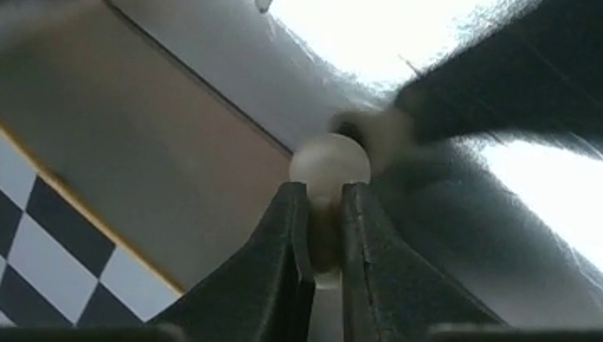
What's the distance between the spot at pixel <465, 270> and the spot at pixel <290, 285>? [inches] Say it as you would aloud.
Three inches.
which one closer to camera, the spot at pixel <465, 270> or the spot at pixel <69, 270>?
The spot at pixel <465, 270>.
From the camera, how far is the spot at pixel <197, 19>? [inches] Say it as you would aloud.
Seven inches.
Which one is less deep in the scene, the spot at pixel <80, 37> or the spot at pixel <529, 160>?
The spot at pixel <529, 160>.
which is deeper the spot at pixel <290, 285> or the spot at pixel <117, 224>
The spot at pixel <117, 224>.
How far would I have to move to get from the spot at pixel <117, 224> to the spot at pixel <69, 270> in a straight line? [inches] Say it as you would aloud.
Four inches.
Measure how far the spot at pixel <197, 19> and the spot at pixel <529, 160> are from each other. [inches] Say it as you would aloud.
Three inches.
